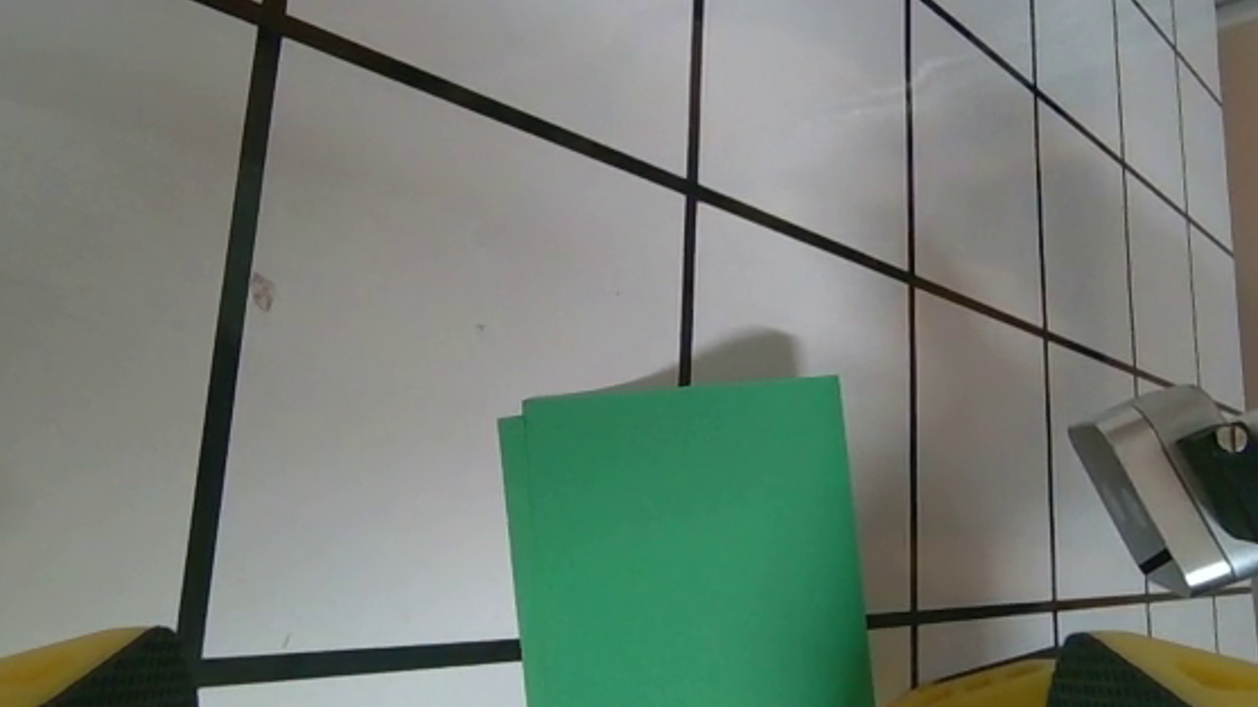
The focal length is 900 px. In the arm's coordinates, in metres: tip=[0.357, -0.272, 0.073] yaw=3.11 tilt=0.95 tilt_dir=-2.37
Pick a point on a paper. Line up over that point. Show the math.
Paper: at (680, 638)
Spot straight below the gripper: (332, 614)
Offset right in the image ~ 0.073 m
Offset up in the image ~ -0.011 m
Image right, in the arm's axes = (cos(yaw), sin(yaw)) = (cos(3.11), sin(3.11)) = (-1.000, 0.032)
Image up, in the arm's axes = (-sin(yaw), cos(yaw)) = (-0.032, -1.000)
Move = offset right * image right + offset up * image up = 0.073 * (-1.000, 0.032) + (-0.011) * (-0.032, -1.000) = (-0.073, 0.013) m
Goal = tip + move = (0.357, -0.272) + (-0.073, 0.013) = (0.284, -0.259) m
Length of the move = sqrt((-0.073)**2 + 0.013**2) = 0.074 m
Lined up to begin with (within 0.02 m)? 0.074 >= 0.02, so no
